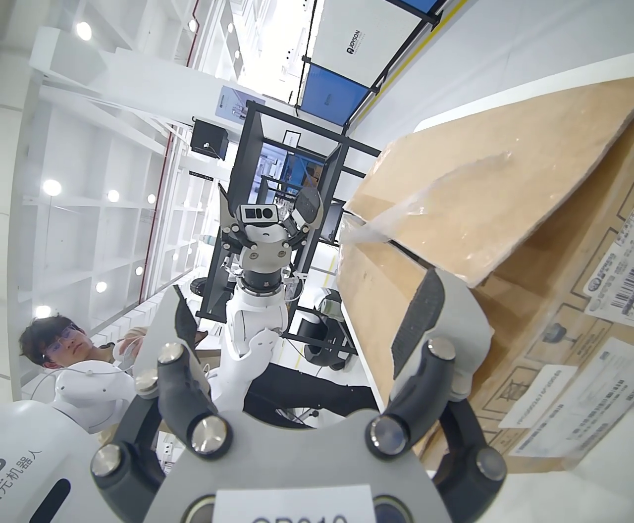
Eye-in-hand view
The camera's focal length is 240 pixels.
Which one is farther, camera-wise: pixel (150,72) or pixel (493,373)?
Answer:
Pixel (150,72)
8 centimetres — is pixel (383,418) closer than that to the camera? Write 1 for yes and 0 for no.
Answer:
1
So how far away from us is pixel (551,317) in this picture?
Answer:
About 11.4 centimetres
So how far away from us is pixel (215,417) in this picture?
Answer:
About 6.1 centimetres
